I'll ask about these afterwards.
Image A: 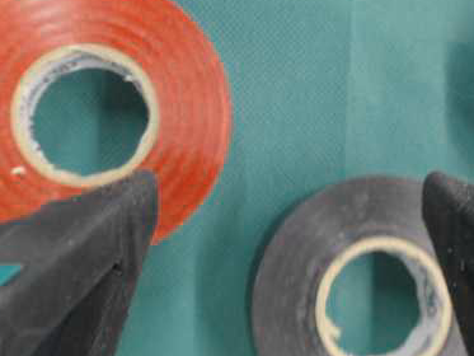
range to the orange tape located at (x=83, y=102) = 8.9 inches
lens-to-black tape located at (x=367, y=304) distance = 9.0 inches
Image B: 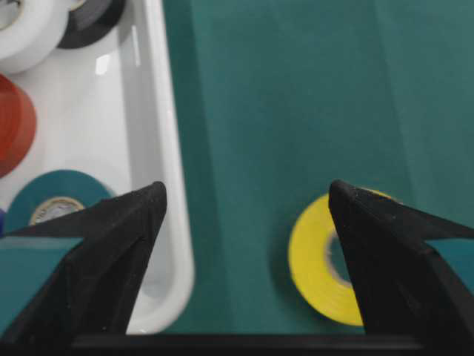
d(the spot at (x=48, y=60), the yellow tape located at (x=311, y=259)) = 8.9 inches
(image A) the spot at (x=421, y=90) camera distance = 9.3 inches
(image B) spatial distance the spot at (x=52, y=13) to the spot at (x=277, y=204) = 7.2 inches
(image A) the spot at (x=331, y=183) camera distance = 9.1 inches
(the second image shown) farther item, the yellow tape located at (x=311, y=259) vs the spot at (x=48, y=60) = the spot at (x=48, y=60)
